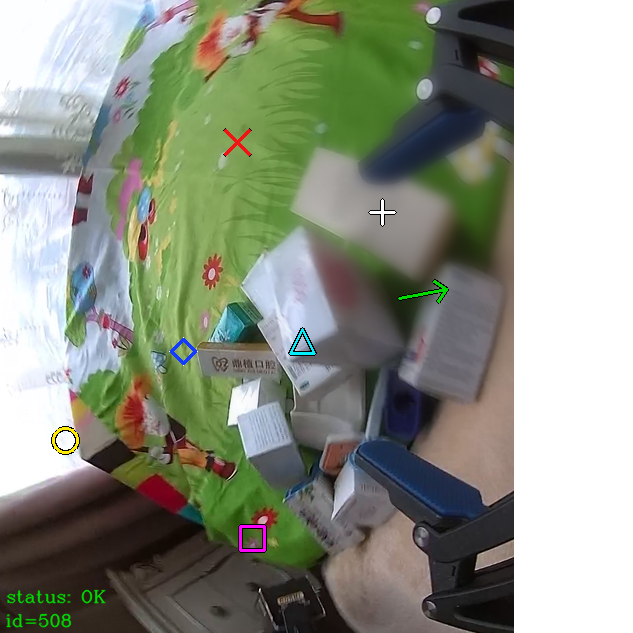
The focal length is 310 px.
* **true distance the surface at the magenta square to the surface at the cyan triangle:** 29.7 cm.
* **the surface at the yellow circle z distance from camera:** 60.2 cm.
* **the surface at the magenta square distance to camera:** 29.6 cm.
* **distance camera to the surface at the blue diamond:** 38.9 cm.
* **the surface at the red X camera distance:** 29.0 cm.
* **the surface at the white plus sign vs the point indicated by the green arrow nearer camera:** The point indicated by the green arrow.
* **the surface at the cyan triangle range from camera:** 14.3 cm.
